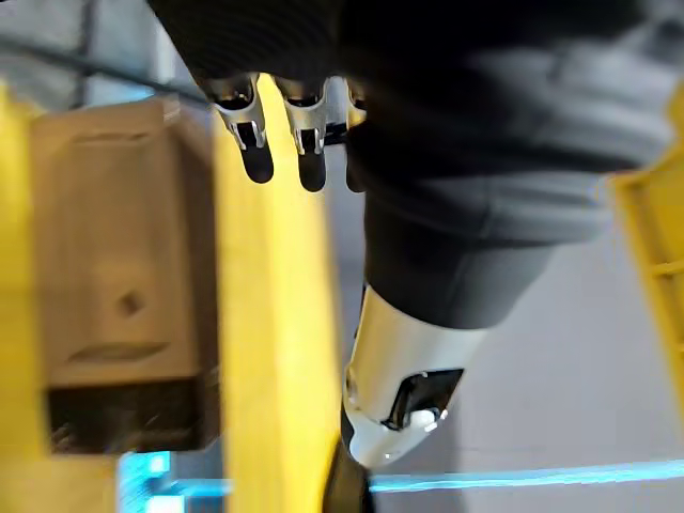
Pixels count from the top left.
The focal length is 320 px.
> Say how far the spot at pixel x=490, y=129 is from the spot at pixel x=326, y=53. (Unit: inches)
About 1.4 in.
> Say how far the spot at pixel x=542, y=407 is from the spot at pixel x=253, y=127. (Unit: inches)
About 38.3 in.
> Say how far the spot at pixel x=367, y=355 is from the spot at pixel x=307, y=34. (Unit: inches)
About 3.0 in.
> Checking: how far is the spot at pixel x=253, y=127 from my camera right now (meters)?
About 0.146 m.
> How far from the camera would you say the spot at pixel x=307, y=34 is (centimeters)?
About 6.1 cm.
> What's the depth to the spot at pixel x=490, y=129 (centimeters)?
About 5.1 cm.
